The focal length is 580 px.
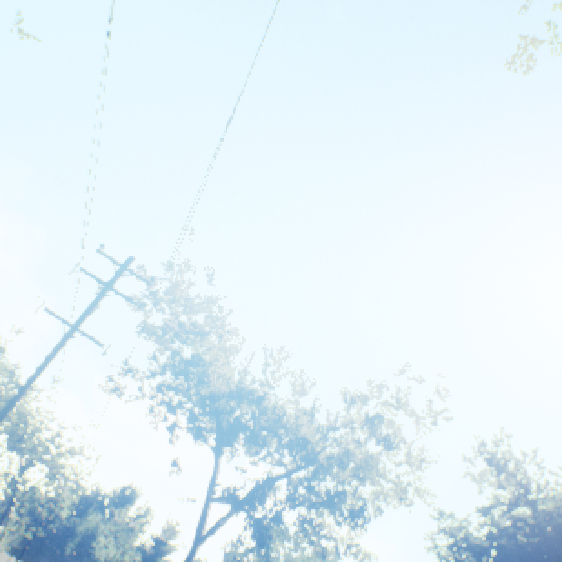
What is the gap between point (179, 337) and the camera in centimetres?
2755

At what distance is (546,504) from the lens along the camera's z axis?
3887cm

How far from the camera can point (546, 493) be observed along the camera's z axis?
39.3m

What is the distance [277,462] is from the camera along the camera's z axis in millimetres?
30842

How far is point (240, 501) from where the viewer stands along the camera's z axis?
23092 mm

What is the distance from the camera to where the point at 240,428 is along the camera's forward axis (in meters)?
28.0
